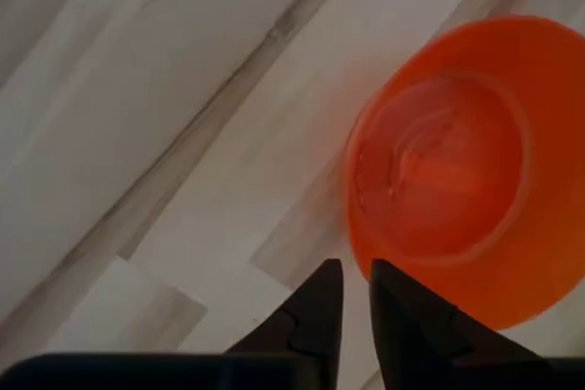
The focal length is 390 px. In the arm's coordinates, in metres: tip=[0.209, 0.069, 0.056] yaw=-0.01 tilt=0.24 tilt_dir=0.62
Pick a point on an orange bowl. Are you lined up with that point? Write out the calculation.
Orange bowl: at (488, 153)
Spot straight below the gripper: (316, 222)
Gap right in the image ~ 0.082 m
Gap up in the image ~ 0.031 m
Image right, in the arm's axes = (cos(yaw), sin(yaw)) = (cos(-0.01), sin(-0.01)) = (1.000, -0.010)
Image up, in the arm's axes = (-sin(yaw), cos(yaw)) = (0.010, 1.000)
Move = gap right * image right + gap up * image up = 0.082 * (1.000, -0.010) + 0.031 * (0.010, 1.000) = (0.082, 0.030) m
New position = tip + move = (0.209, 0.069) + (0.082, 0.030) = (0.291, 0.099) m
Distance to move = sqrt(0.082**2 + 0.030**2) = 0.087 m
Lined up (within 0.02 m)? 0.087 >= 0.02, so no
